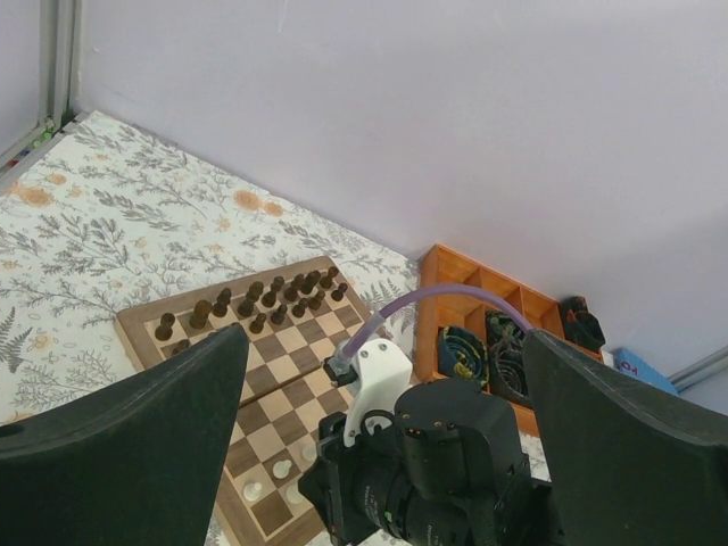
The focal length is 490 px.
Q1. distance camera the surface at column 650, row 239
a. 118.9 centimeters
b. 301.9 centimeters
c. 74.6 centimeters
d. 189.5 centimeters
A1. c

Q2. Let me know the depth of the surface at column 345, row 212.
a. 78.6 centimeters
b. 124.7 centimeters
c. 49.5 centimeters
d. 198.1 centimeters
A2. a

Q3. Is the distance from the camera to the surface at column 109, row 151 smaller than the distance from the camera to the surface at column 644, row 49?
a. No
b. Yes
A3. a

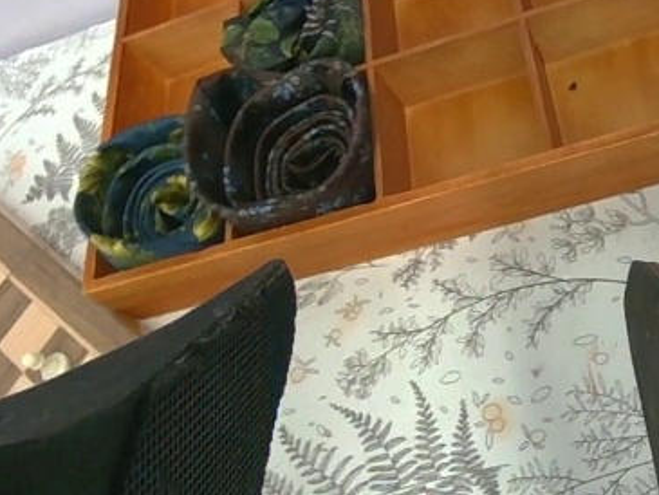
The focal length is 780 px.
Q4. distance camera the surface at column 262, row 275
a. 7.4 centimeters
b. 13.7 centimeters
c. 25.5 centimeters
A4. b

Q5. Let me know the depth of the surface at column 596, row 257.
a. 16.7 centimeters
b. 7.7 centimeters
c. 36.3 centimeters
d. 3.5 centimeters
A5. c

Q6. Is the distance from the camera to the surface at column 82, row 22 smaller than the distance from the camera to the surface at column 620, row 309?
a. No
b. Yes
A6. a

